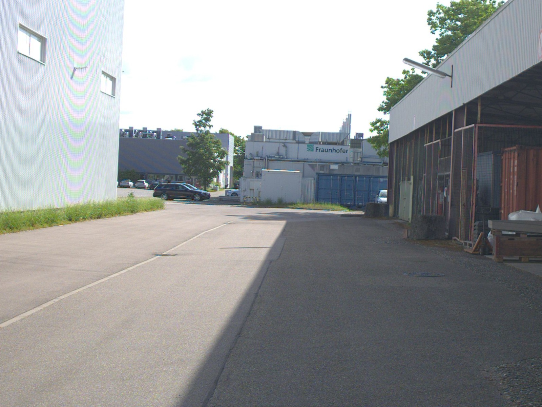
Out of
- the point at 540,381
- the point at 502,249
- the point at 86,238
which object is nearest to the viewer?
the point at 540,381

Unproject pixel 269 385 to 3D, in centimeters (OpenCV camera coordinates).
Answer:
(-1, 140, 900)

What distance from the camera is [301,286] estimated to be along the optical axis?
17582 millimetres

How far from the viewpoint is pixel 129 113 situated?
201 ft

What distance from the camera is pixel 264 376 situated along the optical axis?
9.44 metres

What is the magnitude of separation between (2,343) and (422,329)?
4506 mm

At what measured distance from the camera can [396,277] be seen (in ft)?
65.0

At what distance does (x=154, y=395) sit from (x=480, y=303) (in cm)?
788

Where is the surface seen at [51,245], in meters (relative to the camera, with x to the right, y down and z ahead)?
(-4.92, 0.93, 26.08)

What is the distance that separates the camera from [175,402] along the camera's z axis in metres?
8.14

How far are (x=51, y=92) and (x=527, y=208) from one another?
2131 centimetres

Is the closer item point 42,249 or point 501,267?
point 501,267

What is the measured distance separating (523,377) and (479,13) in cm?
5980

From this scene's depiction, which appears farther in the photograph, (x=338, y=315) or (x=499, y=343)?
(x=338, y=315)

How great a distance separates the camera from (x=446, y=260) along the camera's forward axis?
24913 millimetres

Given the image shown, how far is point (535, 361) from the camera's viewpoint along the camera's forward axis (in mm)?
10398

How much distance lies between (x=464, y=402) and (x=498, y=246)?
742 inches

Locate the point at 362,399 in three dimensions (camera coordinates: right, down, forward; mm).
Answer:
(667, 1407, 8424)

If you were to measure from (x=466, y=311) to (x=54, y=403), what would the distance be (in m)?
7.52

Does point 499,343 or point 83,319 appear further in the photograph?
point 83,319

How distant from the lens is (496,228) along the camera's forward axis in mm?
29092

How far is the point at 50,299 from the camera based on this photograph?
15110 millimetres

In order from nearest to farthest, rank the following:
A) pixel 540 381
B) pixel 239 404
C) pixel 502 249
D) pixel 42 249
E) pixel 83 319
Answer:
pixel 239 404 → pixel 540 381 → pixel 83 319 → pixel 42 249 → pixel 502 249
